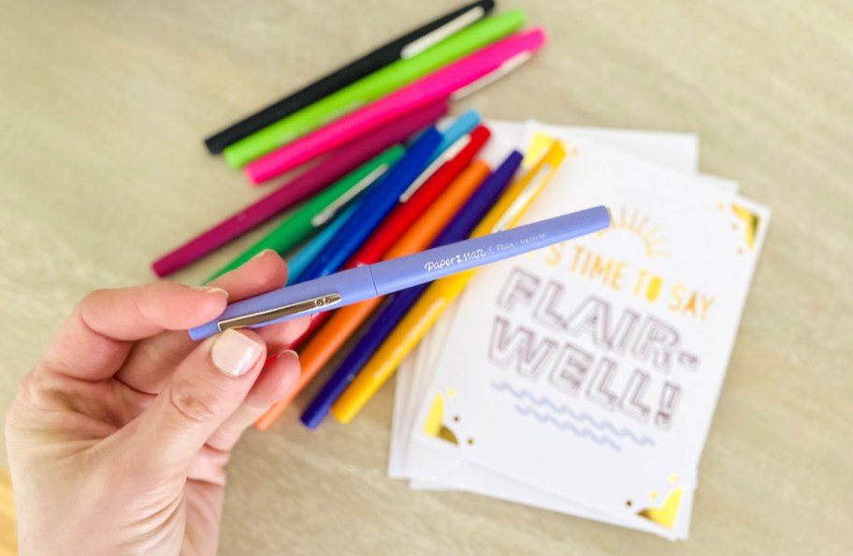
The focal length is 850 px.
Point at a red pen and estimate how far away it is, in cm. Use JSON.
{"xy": [300, 189], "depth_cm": 33.9}
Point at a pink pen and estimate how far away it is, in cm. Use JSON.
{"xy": [402, 103], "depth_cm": 34.7}
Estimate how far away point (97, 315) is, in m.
0.293
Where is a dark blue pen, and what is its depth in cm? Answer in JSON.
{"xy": [408, 295], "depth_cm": 32.9}
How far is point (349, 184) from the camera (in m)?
0.339
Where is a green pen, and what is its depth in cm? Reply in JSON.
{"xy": [371, 87], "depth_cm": 35.2}
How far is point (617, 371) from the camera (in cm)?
33.5
